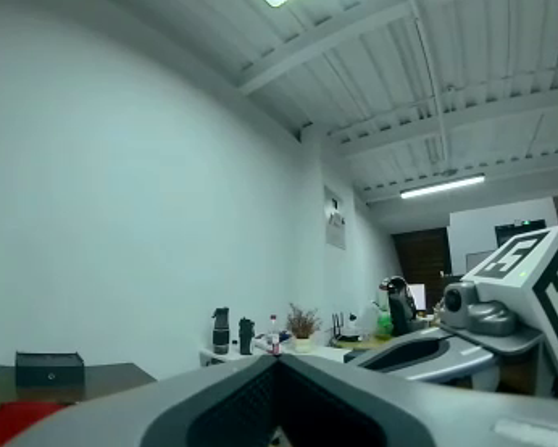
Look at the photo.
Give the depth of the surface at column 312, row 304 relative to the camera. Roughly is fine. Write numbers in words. one hundred ninety-six centimetres
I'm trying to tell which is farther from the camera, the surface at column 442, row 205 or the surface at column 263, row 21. the surface at column 442, row 205
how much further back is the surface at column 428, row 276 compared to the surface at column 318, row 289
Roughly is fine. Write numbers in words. two hundred centimetres
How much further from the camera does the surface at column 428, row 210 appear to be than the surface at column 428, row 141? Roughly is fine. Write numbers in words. one hundred six centimetres
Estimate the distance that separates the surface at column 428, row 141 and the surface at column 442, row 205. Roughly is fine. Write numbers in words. one hundred fifty centimetres
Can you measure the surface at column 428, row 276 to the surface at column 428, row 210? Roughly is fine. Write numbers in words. one hundred twenty-one centimetres
